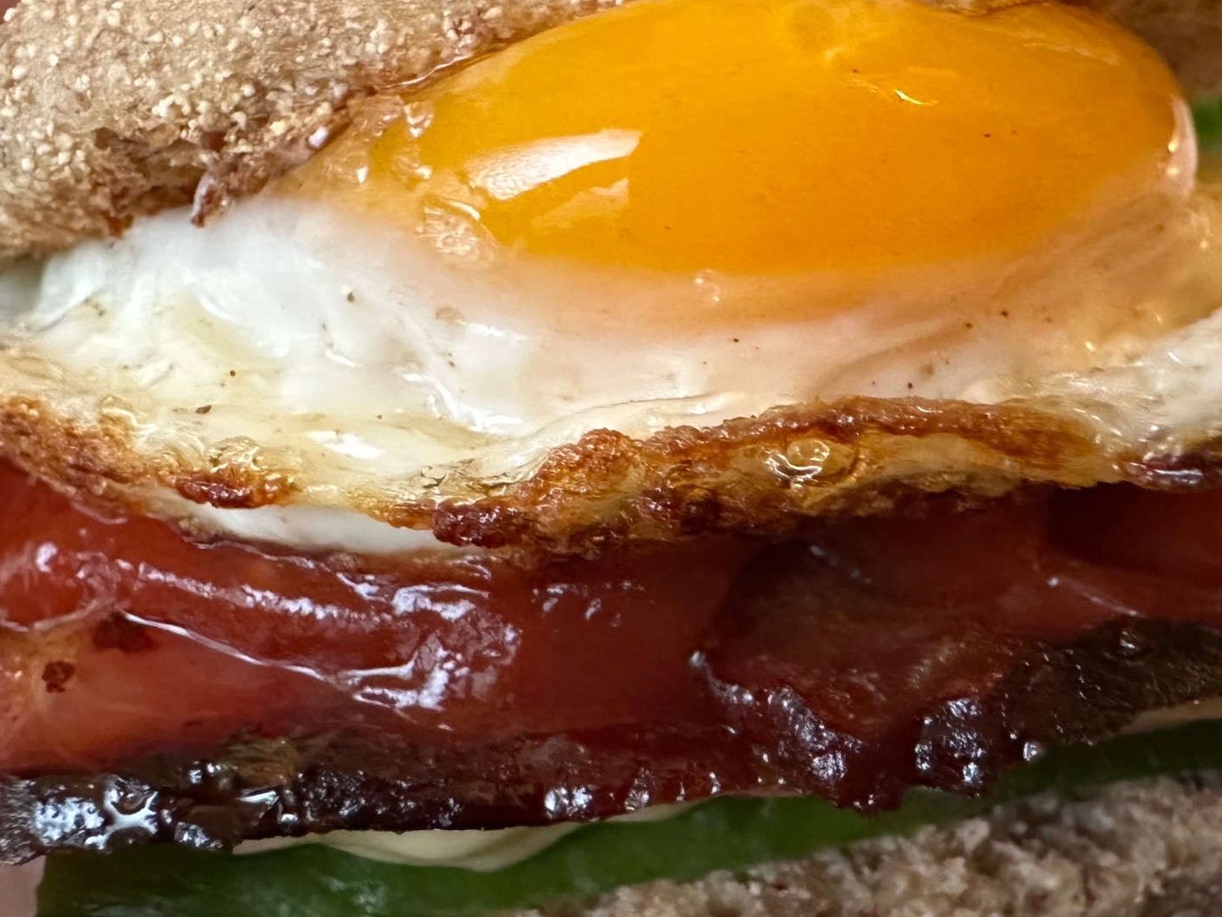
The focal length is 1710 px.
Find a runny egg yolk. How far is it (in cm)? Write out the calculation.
Pixel: (774, 135)
Opposite edges: (286, 177), (1183, 116)
Apparent span = √((1183 - 286)² + (177 - 116)²) = 899 px
Actual span ≈ 4.9 cm
Depth = focal length × actual span / apparent span = 1710 × 4.9 / 899 = 9.3 cm
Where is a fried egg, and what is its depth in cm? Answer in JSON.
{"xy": [715, 288], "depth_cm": 9.4}
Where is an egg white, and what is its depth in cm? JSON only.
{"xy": [573, 365], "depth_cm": 9.7}
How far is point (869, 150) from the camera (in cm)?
9.3
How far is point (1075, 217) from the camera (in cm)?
9.8
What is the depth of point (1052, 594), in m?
0.110
